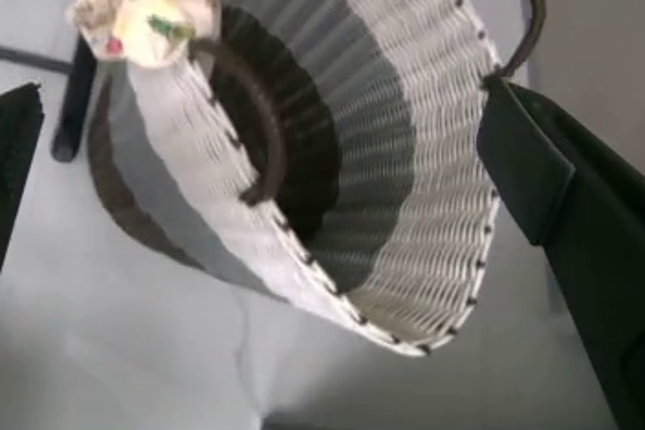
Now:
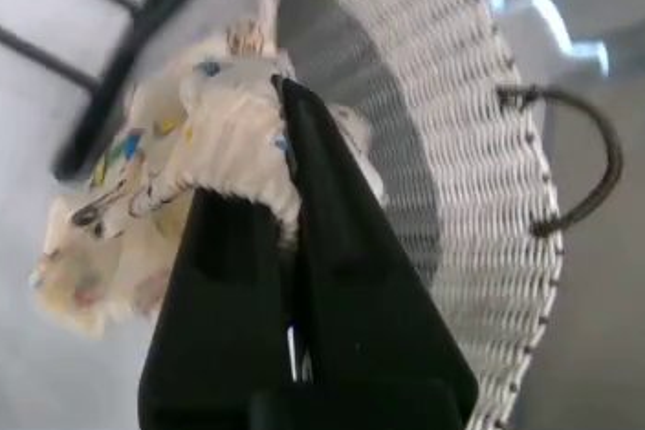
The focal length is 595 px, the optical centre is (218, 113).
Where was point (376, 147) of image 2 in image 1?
[337, 54]
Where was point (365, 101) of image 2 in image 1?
[314, 14]
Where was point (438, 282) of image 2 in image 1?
[417, 159]
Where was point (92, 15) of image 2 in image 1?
[49, 4]
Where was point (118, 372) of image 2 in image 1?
[160, 318]
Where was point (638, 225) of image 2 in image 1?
[629, 63]
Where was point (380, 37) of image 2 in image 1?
out of view
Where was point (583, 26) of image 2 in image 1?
out of view
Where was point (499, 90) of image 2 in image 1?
out of view
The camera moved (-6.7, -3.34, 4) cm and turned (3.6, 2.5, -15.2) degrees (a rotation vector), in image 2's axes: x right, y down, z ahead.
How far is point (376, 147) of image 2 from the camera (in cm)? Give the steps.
Match in image 1: (337, 54)
Lens distortion: small
Corrected for the turn = (337, 54) rotated by (-3.6, -2.5, 15.2) degrees = (316, 121)
Shift in x = 316 - 376 = -60 px
Pixels from centre = 316 - 218 = 98 px
Depth = (focal length * move right - pixels from centre * move ahead) / shift = (595 * (-6.7) - 98 * 4) / (-60) = (-3986.5 - 392) / (-60) = -4378.5 / (-60) = 73.0 cm
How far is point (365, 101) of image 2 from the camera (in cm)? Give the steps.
Match in image 1: (314, 14)
Lens distortion: small
Corrected for the turn = (314, 14) rotated by (-3.6, -2.5, 15.2) degrees = (305, 77)
Shift in x = 305 - 365 = -60 px
Pixels from centre = 305 - 218 = 87 px
Depth = (focal length * move right - pixels from centre * move ahead) / shift = (595 * (-6.7) - 87 * 4) / (-60) = (-3986.5 - 348) / (-60) = -4334.5 / (-60) = 72.2 cm
